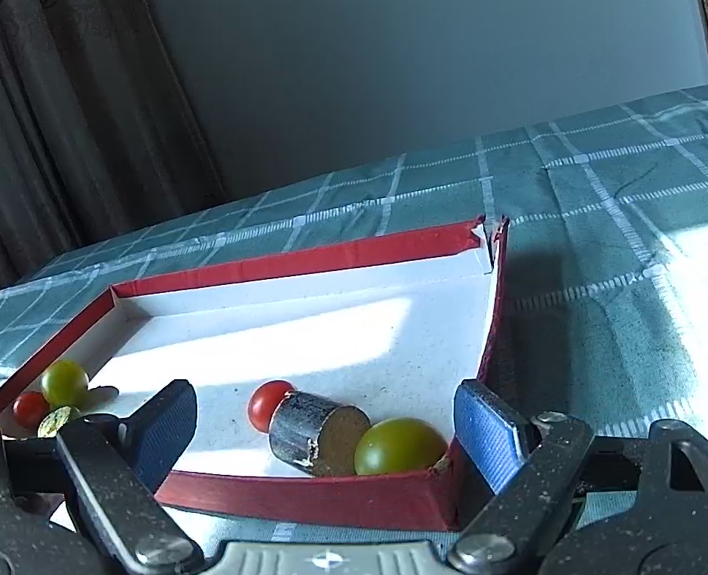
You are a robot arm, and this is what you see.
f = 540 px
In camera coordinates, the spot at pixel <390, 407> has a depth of ten inches.
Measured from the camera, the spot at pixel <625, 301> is ten inches away.
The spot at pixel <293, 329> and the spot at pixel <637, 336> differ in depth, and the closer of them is the spot at pixel <637, 336>.
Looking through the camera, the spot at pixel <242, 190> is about fifty-seven inches away.
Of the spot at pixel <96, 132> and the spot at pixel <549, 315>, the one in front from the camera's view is the spot at pixel <549, 315>.
